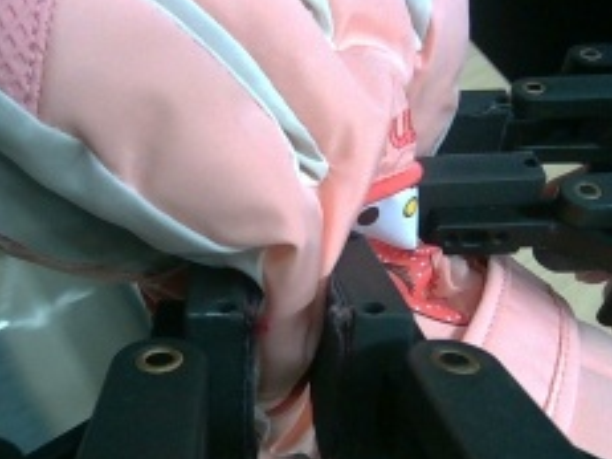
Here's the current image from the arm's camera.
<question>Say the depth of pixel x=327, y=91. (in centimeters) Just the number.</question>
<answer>8.2</answer>
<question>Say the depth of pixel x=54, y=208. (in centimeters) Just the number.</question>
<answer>7.7</answer>
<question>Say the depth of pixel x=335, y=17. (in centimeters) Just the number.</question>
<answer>8.7</answer>
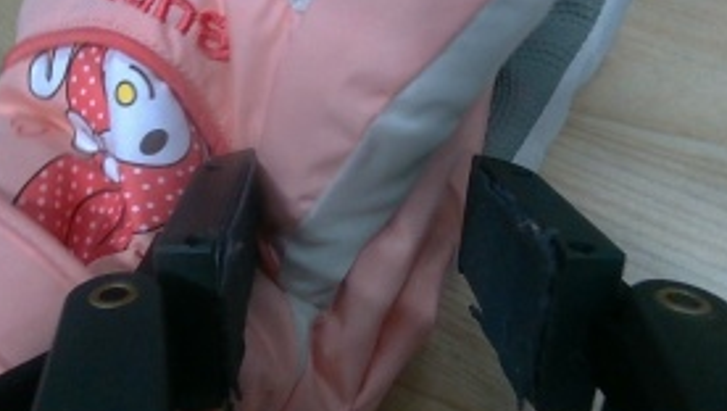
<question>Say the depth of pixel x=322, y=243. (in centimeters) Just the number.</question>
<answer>8.3</answer>
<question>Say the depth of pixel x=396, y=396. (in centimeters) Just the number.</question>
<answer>13.3</answer>
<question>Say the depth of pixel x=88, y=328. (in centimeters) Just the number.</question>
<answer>5.8</answer>
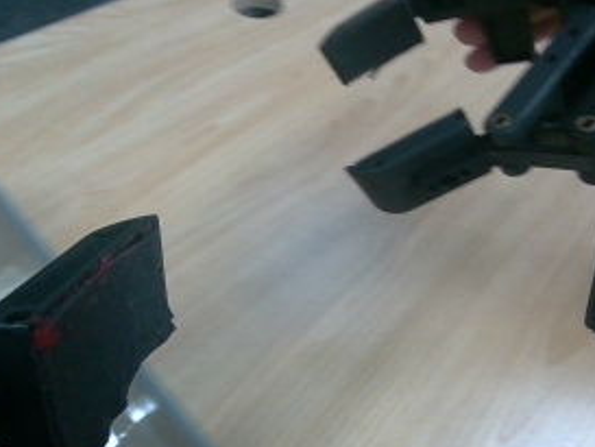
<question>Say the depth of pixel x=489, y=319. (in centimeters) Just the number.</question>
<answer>28.4</answer>
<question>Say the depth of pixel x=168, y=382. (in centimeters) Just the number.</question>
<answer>25.6</answer>
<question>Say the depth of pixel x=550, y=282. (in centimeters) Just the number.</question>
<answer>30.1</answer>
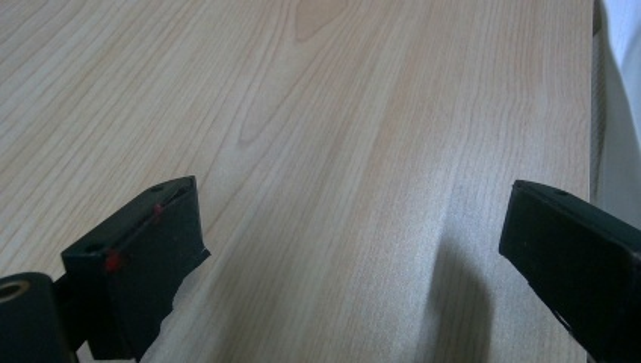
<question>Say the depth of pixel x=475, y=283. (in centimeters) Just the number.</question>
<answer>10.4</answer>
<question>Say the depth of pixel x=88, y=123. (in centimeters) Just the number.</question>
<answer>13.0</answer>
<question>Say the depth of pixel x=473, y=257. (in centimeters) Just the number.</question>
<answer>10.7</answer>
